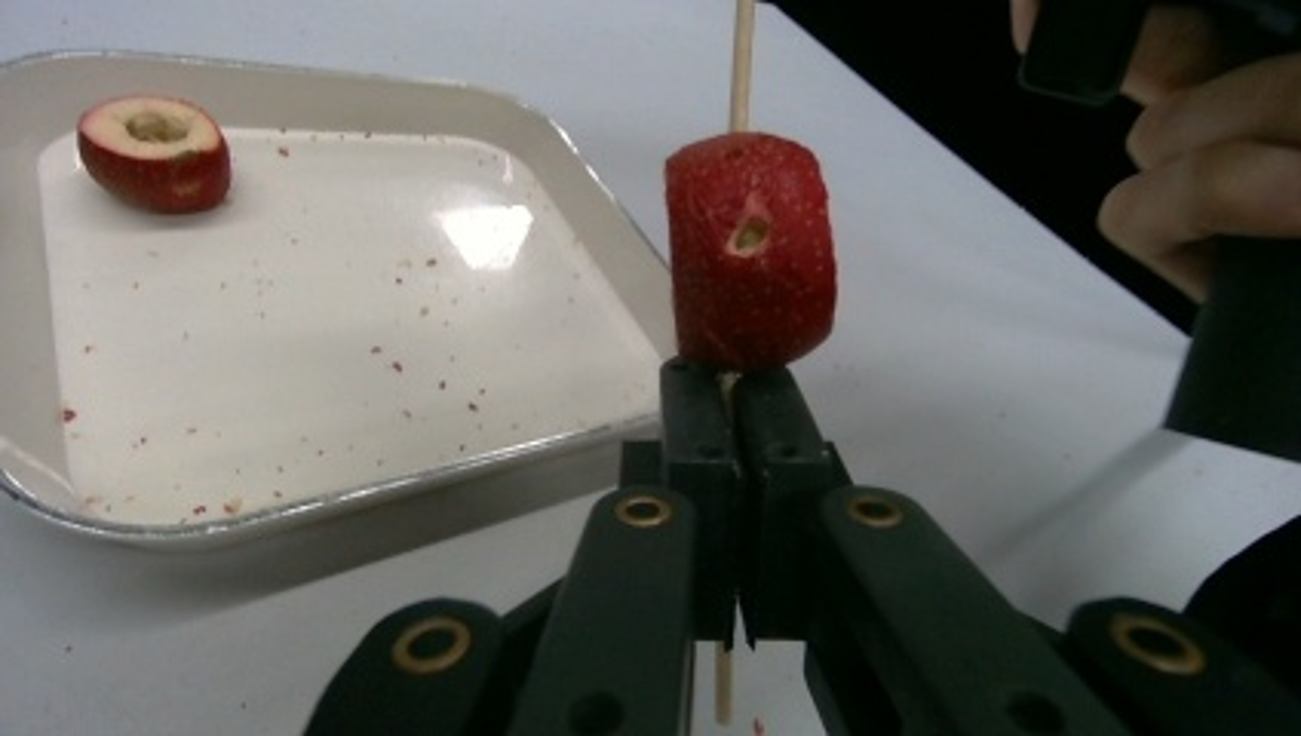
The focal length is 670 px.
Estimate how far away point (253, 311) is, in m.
0.15
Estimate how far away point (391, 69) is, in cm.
25.9
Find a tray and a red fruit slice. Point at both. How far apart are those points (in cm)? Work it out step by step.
Tray: pixel (360, 338), depth ≈ 16.0 cm
Red fruit slice: pixel (753, 253), depth ≈ 8.3 cm
Offset in the image plane ≈ 8.3 cm
Depth offset = 16.0 - 8.3 = 7.7 cm
Distance = √(offset in the image plane² + depth offset²) = √(8.3² + 7.7²) = 11.3 cm
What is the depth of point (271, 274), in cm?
16.4
